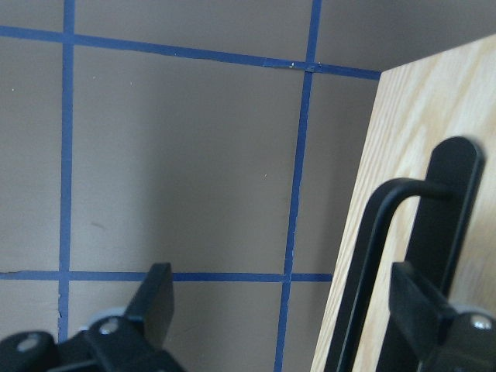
- black bar handle pixel: <372, 256>
